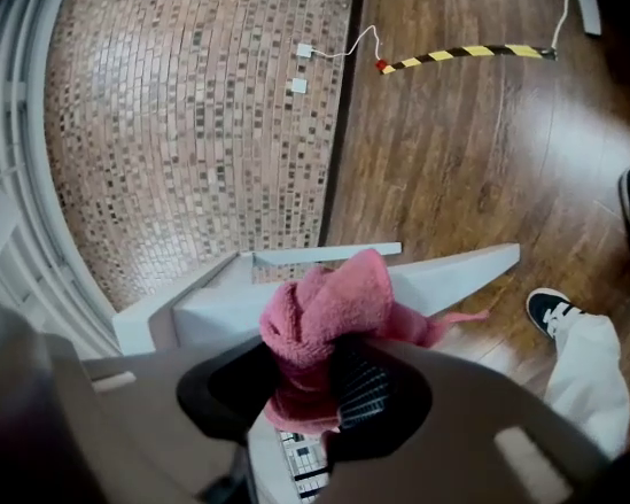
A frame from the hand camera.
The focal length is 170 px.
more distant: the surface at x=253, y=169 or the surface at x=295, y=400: the surface at x=253, y=169
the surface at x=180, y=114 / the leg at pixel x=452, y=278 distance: 1408 millimeters
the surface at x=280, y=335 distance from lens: 79 millimeters
